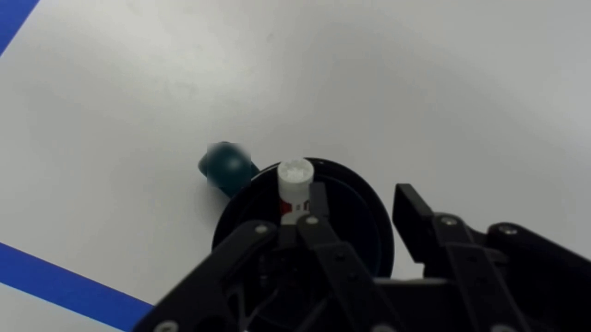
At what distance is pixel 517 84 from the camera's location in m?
0.334

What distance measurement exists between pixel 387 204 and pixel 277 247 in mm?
200

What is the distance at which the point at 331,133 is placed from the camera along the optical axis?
0.957 feet

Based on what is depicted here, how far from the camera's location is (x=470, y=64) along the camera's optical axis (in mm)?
325

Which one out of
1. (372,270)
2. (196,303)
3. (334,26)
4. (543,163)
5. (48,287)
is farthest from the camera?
(543,163)

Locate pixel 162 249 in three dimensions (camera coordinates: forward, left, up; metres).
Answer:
(0.257, 0.102, -0.062)

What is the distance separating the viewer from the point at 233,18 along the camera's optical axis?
28.3 cm

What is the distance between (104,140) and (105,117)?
0.018 meters

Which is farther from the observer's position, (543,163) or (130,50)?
(543,163)

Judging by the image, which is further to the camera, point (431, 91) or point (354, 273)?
point (431, 91)

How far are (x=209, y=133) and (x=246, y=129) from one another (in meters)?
0.029

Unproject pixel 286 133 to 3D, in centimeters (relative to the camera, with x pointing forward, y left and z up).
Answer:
(28.4, 0.9, 2.8)

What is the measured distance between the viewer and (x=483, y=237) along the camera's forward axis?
0.124m

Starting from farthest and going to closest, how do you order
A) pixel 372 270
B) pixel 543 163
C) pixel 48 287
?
pixel 543 163, pixel 48 287, pixel 372 270

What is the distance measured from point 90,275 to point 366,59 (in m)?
0.282

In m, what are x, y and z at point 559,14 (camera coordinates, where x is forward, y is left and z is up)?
(0.351, -0.271, 0.158)

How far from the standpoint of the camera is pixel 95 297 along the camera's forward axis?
24.5 centimetres

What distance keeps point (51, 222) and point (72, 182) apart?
0.031 m

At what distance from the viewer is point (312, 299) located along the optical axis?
0.340ft

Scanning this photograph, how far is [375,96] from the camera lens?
30.3 centimetres

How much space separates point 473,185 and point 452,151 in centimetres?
3.7

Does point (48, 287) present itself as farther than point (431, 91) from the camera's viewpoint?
No

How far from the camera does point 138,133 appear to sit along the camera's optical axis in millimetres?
260
